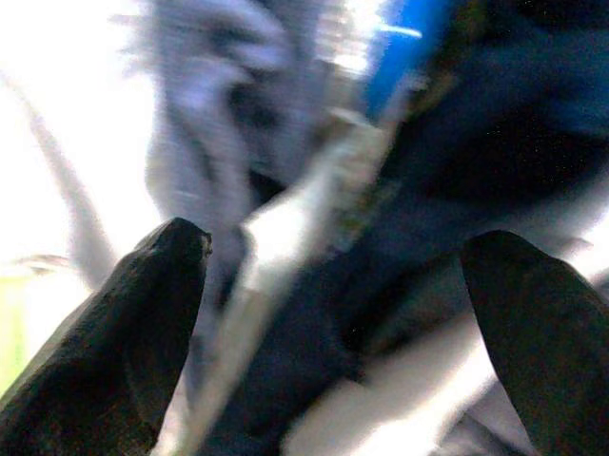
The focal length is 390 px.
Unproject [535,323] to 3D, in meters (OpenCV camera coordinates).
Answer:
(0.043, 0.019, 0.072)

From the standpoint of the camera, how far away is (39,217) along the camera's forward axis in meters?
0.195

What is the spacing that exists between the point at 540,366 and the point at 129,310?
0.072 metres

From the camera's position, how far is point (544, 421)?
0.223ft

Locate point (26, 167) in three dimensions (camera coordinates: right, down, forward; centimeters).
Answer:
(-13.8, -2.8, 19.0)

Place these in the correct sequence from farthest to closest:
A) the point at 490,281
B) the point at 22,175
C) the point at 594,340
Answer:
the point at 22,175 → the point at 490,281 → the point at 594,340

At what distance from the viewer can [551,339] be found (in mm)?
67

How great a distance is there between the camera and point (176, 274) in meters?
0.074

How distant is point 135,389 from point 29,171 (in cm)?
17.7

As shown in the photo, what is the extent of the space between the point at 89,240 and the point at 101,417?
7.07 inches

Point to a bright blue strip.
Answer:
[405,47]

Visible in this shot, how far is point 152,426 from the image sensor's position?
2.68 inches

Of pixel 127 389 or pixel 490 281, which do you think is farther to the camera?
pixel 490 281

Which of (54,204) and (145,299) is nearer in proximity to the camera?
(145,299)

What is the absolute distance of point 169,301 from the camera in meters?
0.072

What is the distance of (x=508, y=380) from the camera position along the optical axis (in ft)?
0.255

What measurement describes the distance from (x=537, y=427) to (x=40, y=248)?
0.719ft

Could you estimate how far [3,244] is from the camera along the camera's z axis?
182 mm
